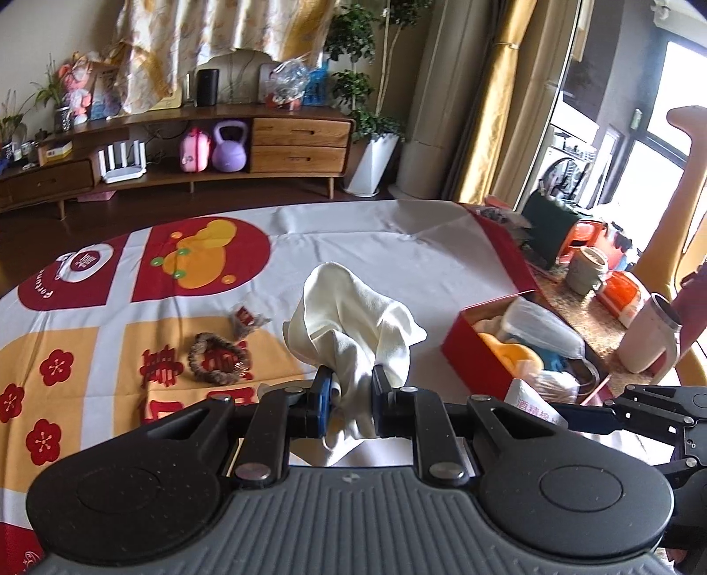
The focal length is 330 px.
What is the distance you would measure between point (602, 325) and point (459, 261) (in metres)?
0.33

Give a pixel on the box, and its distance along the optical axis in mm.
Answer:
(477, 354), 335 mm

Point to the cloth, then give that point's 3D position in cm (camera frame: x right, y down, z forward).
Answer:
(353, 310), at (0.2, 0.7, 14.7)

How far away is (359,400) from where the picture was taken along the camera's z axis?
0.12 meters

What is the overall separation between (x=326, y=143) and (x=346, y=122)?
0.14 m

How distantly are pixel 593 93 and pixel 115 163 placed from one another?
2.98 m

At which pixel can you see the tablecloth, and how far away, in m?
[397,261], 0.525 m

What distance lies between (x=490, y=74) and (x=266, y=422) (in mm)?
1762

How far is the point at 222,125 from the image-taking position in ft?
4.33

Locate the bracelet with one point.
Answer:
[216, 356]

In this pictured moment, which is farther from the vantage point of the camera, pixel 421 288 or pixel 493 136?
pixel 493 136

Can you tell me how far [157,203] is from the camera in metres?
1.40

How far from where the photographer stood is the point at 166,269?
41.4cm

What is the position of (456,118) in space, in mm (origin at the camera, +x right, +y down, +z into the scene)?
(557, -923, 1505)

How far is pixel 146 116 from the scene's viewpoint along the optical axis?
118.4cm

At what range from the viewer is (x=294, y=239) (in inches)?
20.37

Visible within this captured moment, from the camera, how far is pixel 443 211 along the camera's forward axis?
2.025ft

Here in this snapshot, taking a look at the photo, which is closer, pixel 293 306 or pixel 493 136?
pixel 293 306

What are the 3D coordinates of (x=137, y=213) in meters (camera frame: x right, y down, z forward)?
(-1.019, -0.384, 1.313)

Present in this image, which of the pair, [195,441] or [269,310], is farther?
[269,310]

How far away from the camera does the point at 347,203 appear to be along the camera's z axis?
647 mm
